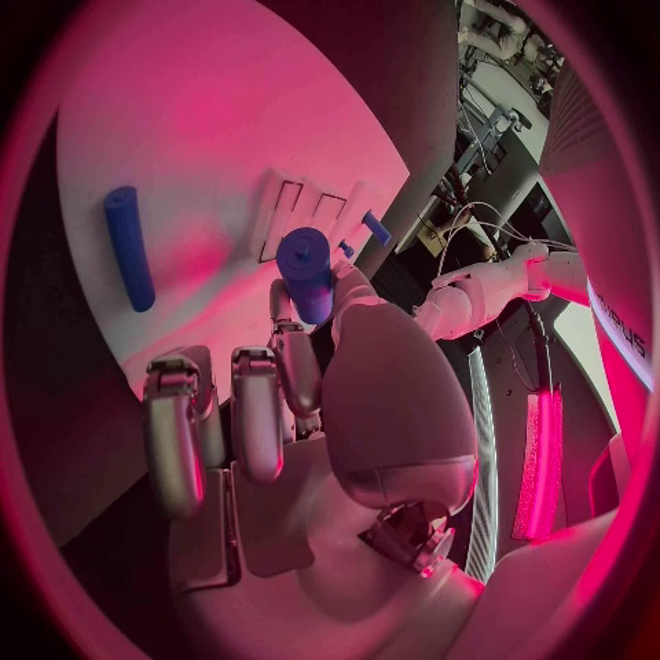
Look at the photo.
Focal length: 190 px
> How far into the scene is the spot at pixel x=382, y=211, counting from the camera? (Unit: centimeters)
about 28.6 centimeters
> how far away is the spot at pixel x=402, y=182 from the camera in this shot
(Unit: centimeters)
about 26.6 centimeters
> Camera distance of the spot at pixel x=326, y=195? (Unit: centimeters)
about 12.8 centimeters
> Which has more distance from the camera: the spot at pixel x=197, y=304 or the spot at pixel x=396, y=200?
the spot at pixel x=396, y=200
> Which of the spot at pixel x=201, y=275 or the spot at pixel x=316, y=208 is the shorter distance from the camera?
the spot at pixel x=201, y=275
